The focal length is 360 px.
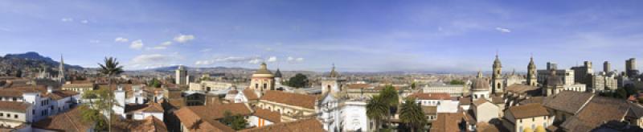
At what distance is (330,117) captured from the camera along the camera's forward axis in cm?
3744

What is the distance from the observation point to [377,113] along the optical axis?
4478cm

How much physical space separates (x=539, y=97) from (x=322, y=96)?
36.9 metres

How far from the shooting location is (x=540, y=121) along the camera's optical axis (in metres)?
43.4

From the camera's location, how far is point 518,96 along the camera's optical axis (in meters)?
60.9

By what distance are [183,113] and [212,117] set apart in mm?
3469

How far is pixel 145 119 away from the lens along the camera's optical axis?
3512 cm

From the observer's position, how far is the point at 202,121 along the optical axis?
35.5 metres

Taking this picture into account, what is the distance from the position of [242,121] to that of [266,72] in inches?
914

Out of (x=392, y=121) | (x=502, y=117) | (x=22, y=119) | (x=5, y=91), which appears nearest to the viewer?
(x=22, y=119)

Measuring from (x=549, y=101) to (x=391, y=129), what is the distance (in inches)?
826

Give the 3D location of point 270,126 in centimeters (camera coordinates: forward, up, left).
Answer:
(2634, -441, 371)

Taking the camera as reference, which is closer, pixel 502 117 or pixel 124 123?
pixel 124 123

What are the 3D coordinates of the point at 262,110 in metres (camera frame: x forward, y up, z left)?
(45.00, -5.54, 7.34)

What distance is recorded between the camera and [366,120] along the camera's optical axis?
43.7 metres

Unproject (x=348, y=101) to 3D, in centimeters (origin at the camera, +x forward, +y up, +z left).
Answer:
(4200, -415, -312)

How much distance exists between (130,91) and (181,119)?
1620 centimetres

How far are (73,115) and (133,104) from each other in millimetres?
9251

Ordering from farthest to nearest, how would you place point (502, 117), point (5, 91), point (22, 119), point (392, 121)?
point (392, 121) → point (502, 117) → point (5, 91) → point (22, 119)

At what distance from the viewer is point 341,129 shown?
41.1 meters

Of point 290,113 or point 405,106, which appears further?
point 405,106

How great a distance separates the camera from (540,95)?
6788 cm

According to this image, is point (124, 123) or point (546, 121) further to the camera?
point (546, 121)
